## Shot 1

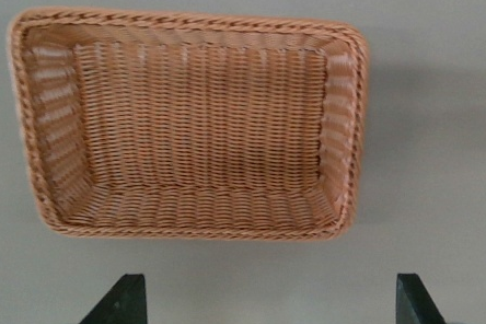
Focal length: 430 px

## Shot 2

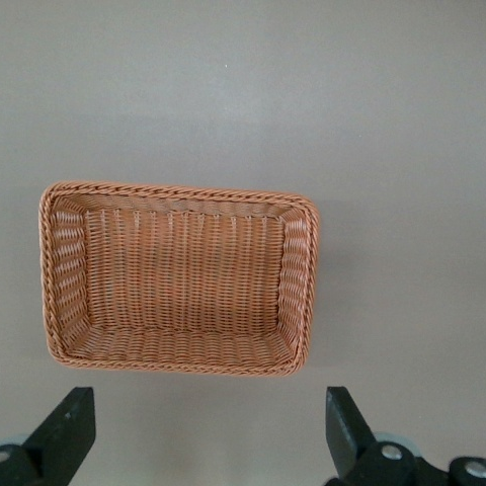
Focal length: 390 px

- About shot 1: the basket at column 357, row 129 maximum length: 13.2 inches
